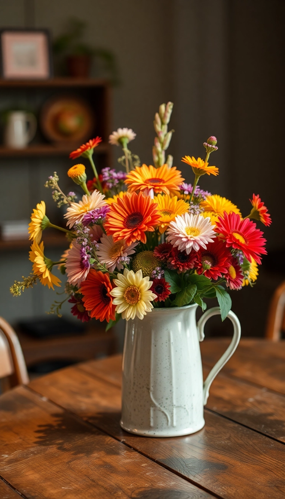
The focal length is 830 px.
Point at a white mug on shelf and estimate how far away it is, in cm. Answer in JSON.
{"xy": [19, 129], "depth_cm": 326.4}
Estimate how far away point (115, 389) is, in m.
1.616
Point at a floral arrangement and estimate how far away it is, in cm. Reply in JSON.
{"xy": [146, 236], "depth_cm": 132.3}
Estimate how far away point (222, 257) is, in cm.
127.0
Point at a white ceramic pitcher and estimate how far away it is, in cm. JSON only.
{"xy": [168, 371], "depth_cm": 134.2}
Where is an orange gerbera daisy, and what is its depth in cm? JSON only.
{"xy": [154, 179], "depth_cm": 131.8}
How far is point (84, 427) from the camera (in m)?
1.425
